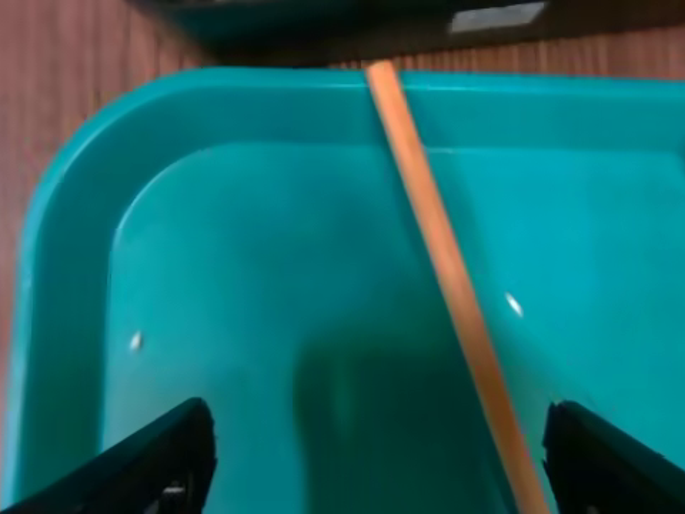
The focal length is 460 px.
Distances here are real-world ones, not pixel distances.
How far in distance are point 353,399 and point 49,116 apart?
11.7 cm

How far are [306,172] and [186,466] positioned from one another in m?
0.078

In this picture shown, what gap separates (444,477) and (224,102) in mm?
114

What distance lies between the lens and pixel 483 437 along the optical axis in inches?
4.79

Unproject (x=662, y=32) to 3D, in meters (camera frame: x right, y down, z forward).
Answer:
(0.099, -0.070, 0.134)

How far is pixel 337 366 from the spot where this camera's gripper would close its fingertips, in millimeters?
32

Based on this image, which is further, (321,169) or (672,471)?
(321,169)

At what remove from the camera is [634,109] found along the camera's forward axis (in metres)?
0.121

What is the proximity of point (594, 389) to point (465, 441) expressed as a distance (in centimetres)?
3.8

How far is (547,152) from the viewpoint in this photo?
0.128 metres

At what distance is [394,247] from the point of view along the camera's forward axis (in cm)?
12.7

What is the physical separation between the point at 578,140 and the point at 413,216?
5.3cm

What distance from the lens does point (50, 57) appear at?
0.139 m

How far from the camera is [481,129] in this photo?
0.127 metres

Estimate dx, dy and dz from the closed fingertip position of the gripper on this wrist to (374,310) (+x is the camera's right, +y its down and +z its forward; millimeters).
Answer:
(1, -20, 31)

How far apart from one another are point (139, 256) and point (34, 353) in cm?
3.3

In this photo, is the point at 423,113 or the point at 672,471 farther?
the point at 423,113

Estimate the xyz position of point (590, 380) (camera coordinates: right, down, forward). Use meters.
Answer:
(0.068, 0.034, 0.121)

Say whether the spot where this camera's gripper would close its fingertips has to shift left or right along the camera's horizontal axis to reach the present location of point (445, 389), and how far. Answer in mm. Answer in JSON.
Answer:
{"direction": "right", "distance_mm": 20}

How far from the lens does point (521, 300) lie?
12.4 cm

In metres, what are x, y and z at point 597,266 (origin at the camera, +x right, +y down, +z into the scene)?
(0.071, 0.003, 0.124)

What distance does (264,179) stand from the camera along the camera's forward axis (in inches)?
5.13

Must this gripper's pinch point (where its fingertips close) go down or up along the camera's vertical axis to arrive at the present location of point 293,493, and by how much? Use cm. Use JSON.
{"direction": "down", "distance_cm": 2.8}

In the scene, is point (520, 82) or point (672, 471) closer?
point (672, 471)

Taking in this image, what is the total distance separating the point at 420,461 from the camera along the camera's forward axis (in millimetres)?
122
